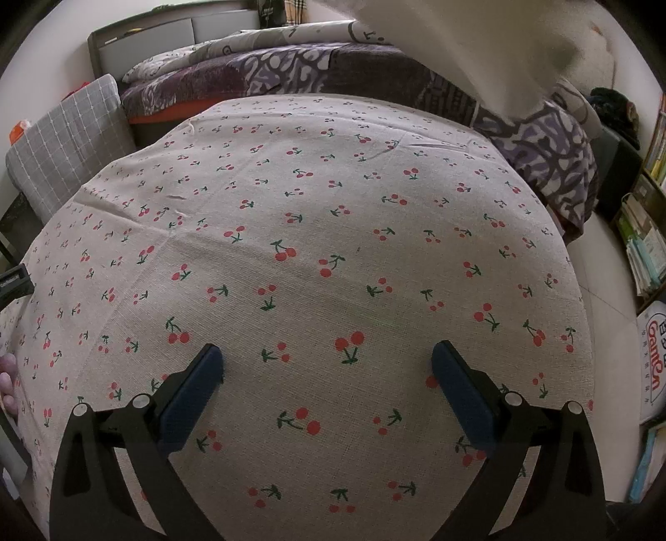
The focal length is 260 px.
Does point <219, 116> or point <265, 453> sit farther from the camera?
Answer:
Point <219, 116>
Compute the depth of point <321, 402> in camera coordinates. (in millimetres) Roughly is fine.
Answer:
Approximately 99 millimeters
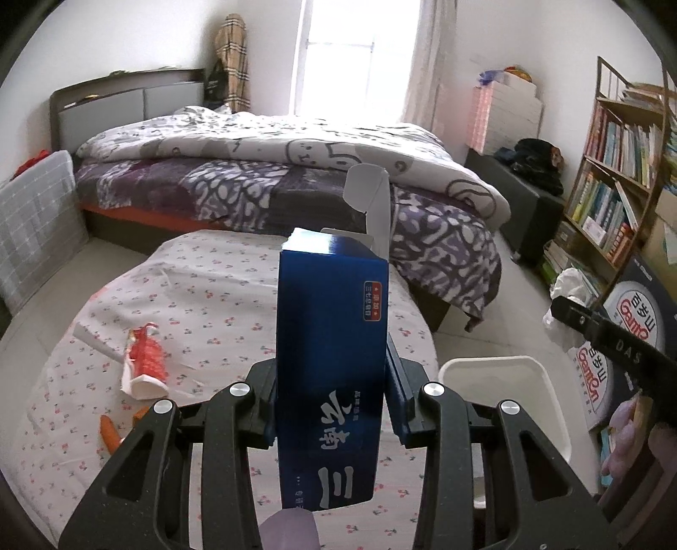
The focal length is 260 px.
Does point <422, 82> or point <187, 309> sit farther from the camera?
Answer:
Point <422, 82>
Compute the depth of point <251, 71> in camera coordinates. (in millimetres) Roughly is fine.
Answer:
Approximately 1967 millimeters
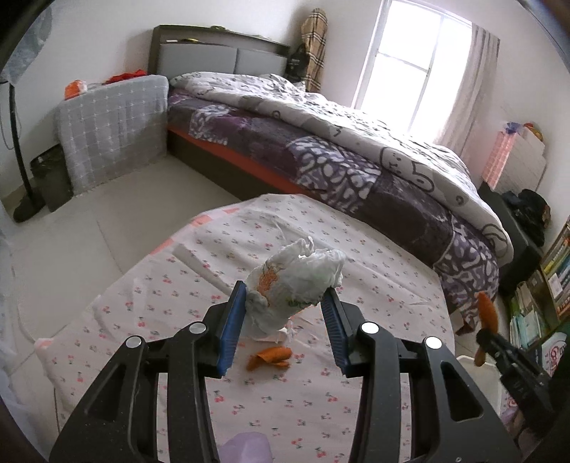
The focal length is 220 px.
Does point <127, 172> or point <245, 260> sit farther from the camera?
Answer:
Point <127, 172>
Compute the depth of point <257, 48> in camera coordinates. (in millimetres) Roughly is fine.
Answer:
Approximately 1511 millimeters
